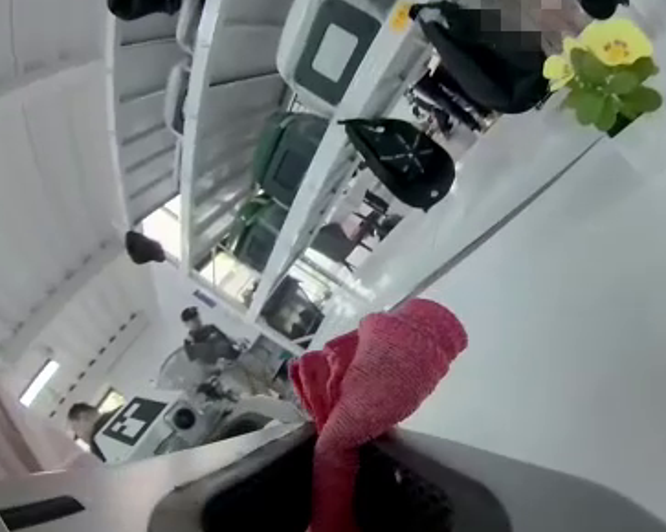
Which object has the greater depth, the spot at pixel [88, 233] or the spot at pixel [241, 228]? the spot at pixel [88, 233]
What's the z-distance of the spot at pixel [455, 199] from the camera? In centimetres, please. A rough figure will do. Spell it out. eighty-three centimetres
whats closer to the camera the spot at pixel [155, 160] or the spot at pixel [507, 277] the spot at pixel [507, 277]
How far does the spot at pixel [241, 90] lie from the point of view of this shot? In centimetres, please. A rough figure will do. Spell it out. eighty-nine centimetres
How far are the spot at pixel [455, 199] and the spot at pixel [155, 160] from each other? In centimetres, please. A rough figure will do. Spell it out. one hundred forty-three centimetres
Find the distance between the spot at pixel [507, 277] and the spot at pixel [88, 233]. In centimetres, please. A rough figure will do. Spell it out. three hundred thirty-seven centimetres
The spot at pixel [239, 488] — depth? In centimetres, please. A rough figure will do. Spell it out. six centimetres
Kindly provide the distance between the spot at pixel [241, 228] and the spot at pixel [239, 488]. In centimetres, please. A rough figure will do. Spell it out. one hundred fourteen centimetres
